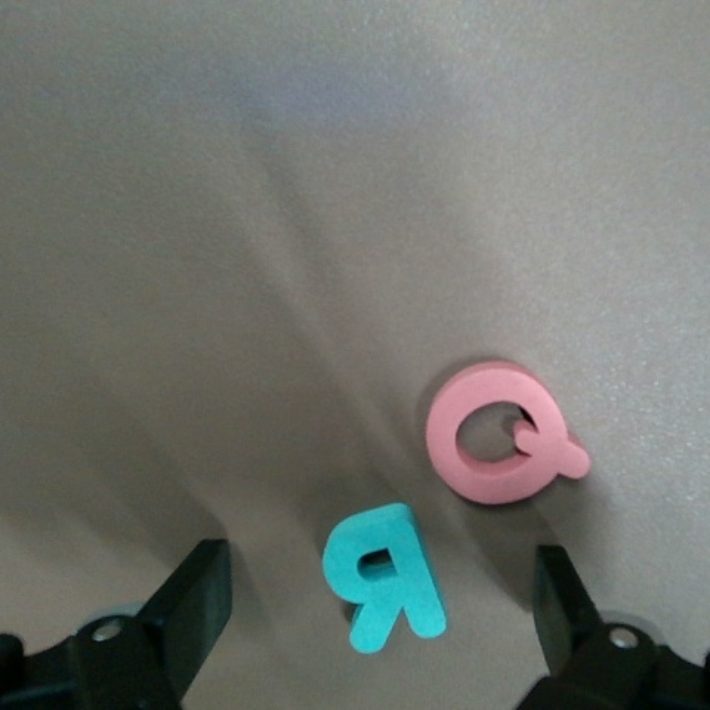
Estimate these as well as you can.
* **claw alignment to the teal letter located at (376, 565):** Left 0 mm / up 12 mm.
